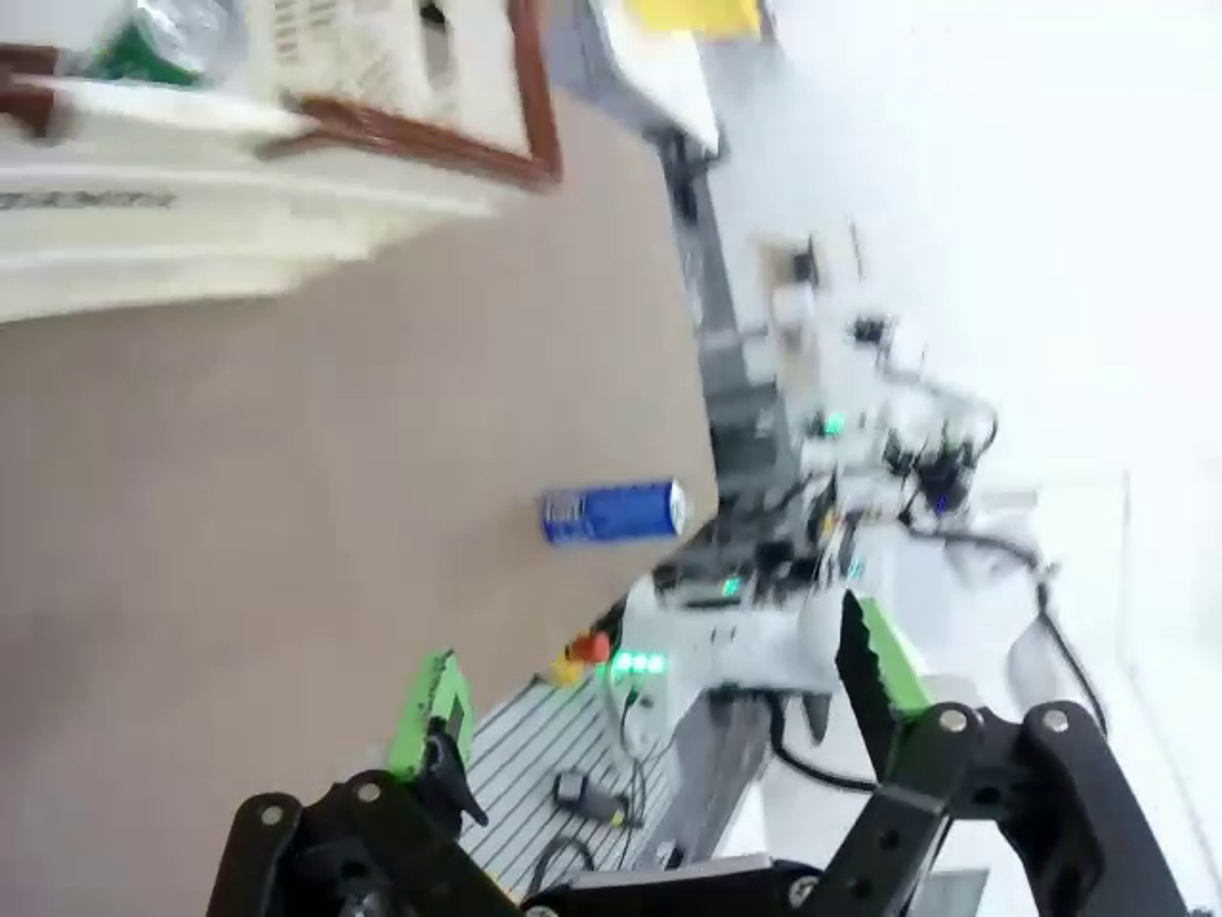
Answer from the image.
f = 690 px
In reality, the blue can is 1.9 inches wide.
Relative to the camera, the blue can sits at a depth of 23.9 inches.
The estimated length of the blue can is 5.3 inches.
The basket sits 6.5 inches from the camera.
